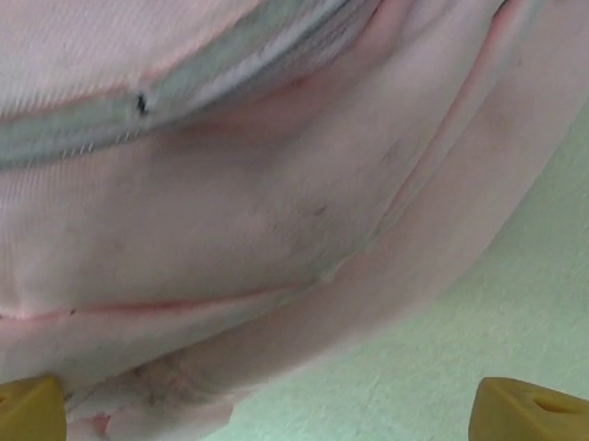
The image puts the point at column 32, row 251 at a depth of 0.092 metres.
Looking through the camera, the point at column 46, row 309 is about 0.095 metres away.
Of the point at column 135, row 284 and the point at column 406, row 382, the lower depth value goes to the point at column 135, row 284.
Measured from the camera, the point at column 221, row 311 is 0.098 metres away.
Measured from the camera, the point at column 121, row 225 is 0.093 metres away.
